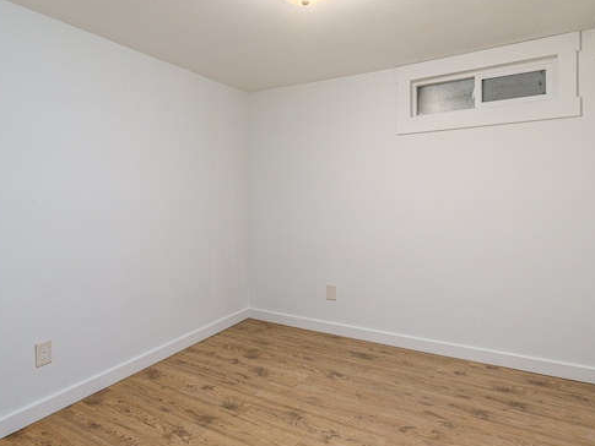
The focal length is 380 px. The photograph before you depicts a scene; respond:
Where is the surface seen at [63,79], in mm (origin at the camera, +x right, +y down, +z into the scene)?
(-1386, -853, 2119)

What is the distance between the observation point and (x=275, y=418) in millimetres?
2146

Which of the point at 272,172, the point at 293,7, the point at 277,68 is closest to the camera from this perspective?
the point at 293,7

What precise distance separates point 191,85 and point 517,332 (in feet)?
10.1

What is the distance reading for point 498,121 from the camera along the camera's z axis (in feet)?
8.90

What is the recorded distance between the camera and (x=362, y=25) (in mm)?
2275

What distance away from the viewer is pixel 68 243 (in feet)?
7.22

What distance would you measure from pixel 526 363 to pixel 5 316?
3232 millimetres

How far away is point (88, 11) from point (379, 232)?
2551 millimetres

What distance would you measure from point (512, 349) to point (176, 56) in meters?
3.21

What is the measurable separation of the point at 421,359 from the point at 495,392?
1.86 feet

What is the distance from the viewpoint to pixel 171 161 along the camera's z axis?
2.89 m

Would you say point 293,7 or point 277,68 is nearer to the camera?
point 293,7

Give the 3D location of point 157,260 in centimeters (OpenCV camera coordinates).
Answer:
(-105, 28, 282)

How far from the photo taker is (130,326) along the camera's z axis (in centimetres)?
263

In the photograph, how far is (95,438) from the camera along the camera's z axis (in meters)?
1.93

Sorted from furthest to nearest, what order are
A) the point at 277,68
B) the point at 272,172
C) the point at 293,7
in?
the point at 272,172 > the point at 277,68 > the point at 293,7

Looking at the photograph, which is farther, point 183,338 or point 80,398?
point 183,338

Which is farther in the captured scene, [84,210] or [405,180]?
[405,180]

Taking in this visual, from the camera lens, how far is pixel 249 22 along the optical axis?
7.25ft

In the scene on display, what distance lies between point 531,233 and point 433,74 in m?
1.35

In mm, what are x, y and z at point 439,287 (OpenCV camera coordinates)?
(1089, 487, 3025)

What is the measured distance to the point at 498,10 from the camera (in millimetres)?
2136
